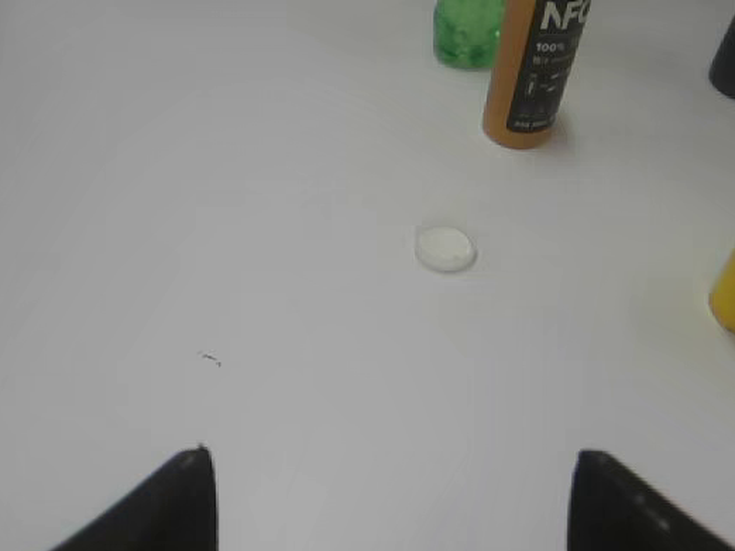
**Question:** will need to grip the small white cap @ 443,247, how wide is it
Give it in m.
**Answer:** about 0.038 m

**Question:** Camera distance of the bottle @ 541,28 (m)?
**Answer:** about 0.422 m

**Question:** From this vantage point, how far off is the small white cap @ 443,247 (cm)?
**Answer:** about 44.1 cm

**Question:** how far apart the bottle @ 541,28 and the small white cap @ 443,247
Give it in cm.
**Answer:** about 14.3 cm

